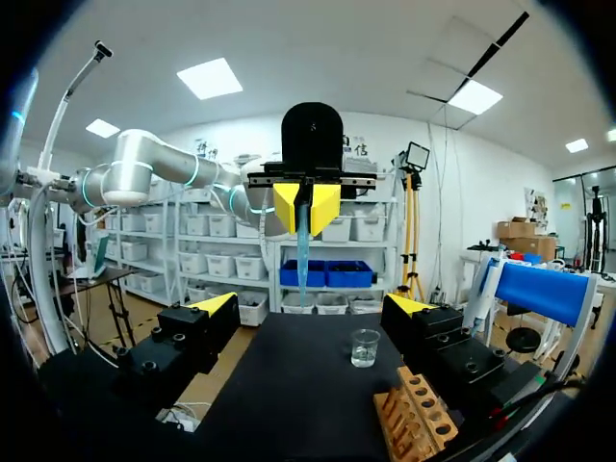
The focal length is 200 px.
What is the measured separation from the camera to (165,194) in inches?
76.20

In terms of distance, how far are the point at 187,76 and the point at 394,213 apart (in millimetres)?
2707

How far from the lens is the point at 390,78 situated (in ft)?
5.31

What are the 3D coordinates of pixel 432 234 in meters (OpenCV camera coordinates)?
(1.569, 0.124, 2.311)

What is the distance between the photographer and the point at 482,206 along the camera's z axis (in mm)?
2292

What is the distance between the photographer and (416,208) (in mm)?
1946

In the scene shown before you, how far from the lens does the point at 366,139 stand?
238.5 centimetres

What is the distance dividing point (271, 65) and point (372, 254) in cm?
239.5

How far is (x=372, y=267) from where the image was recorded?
2.35 metres

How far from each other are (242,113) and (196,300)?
2483mm

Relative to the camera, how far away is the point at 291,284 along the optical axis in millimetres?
1796

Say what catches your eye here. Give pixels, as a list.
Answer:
- clear test tube (301, 252)

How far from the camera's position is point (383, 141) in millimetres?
2375

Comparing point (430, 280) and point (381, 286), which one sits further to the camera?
point (430, 280)

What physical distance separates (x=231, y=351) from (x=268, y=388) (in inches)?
56.75

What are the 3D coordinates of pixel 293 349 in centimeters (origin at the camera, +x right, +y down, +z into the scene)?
(-5.2, 34.1, 47.7)

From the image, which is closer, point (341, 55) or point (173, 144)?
point (341, 55)

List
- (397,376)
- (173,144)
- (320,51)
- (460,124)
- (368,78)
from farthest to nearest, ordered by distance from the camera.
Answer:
(173,144) → (460,124) → (368,78) → (320,51) → (397,376)
